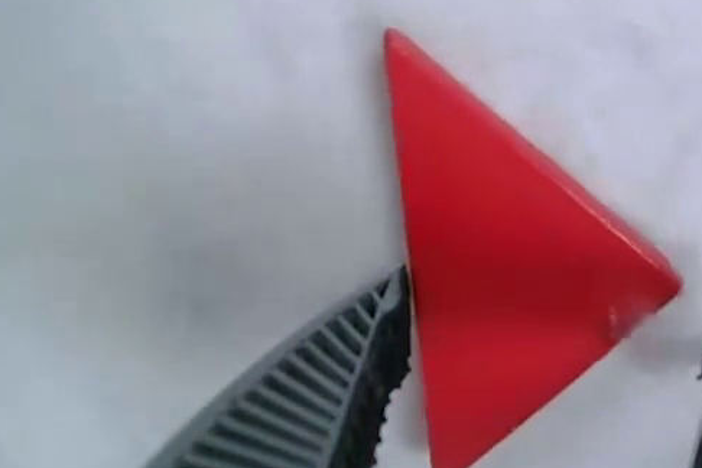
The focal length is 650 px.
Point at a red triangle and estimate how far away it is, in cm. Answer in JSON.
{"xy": [530, 278], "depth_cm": 11.8}
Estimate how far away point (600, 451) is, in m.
0.147
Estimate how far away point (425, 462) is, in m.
0.150
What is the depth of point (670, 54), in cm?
11.1
